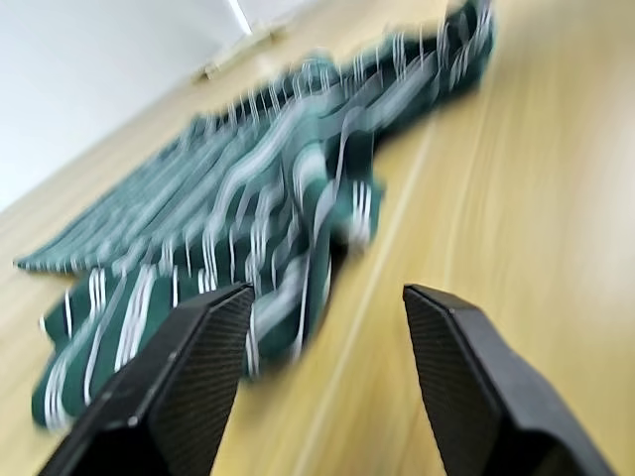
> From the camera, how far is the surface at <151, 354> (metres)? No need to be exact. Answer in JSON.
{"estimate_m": 0.06}
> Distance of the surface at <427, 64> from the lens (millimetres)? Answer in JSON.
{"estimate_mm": 228}
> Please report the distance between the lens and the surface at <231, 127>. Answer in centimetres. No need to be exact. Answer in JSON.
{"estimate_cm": 39}
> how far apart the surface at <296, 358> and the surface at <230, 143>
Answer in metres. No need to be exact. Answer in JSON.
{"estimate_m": 0.29}
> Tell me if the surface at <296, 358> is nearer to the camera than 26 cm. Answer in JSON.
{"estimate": true}
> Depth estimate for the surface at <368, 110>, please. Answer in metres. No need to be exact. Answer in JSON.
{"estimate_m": 0.23}
